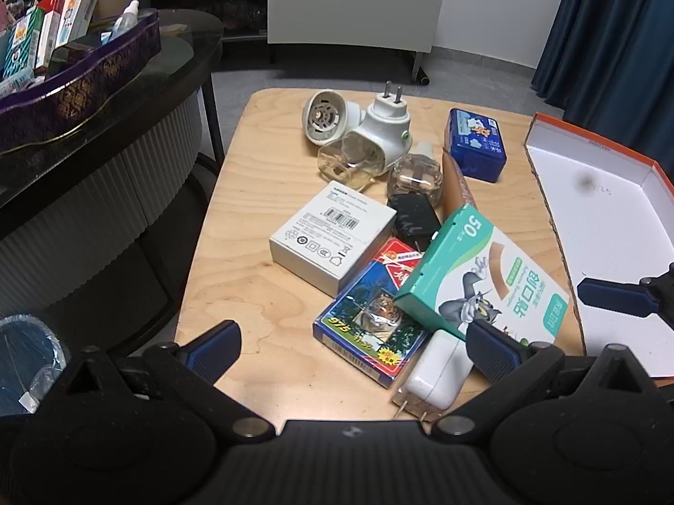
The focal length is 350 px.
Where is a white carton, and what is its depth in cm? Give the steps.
Position in the image: (333, 235)
Endpoints: (299, 209), (368, 262)
Span in pixels = √((368 − 299)² + (262 − 209)²) = 87 px
Actual span ≈ 6.1 cm
Distance from the camera = focal length × actual span / span in pixels = 350 × 6.1 / 87 = 24.5 cm
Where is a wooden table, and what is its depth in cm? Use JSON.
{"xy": [243, 298], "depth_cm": 22.2}
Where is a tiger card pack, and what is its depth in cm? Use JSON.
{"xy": [370, 325], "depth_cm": 19.9}
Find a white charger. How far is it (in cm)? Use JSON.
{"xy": [438, 368], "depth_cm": 16.4}
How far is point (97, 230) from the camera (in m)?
0.34
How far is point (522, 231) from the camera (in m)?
0.29
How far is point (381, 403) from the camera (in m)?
0.19
